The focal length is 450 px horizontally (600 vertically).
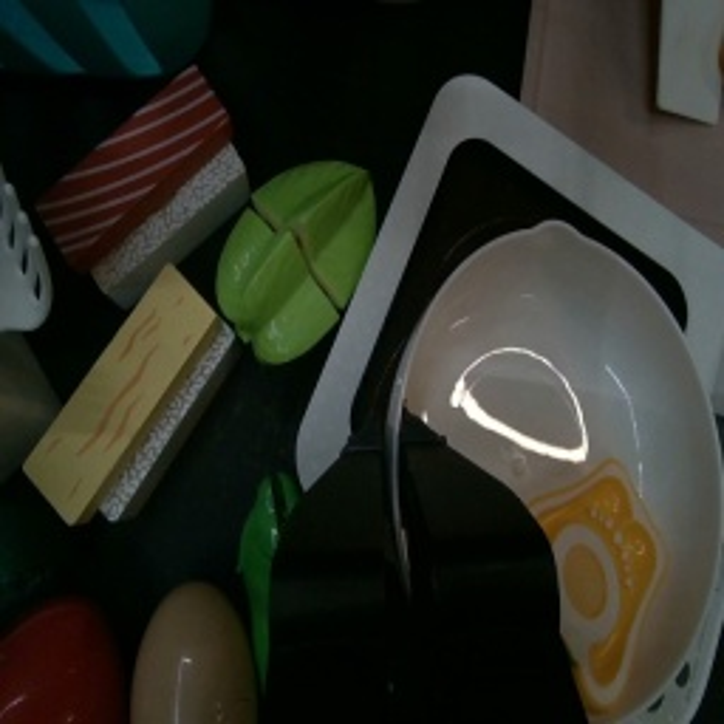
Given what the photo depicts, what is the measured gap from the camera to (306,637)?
70 millimetres

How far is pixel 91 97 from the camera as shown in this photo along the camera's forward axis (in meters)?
0.196

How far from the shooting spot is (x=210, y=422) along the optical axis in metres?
0.182

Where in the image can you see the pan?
[552,428]
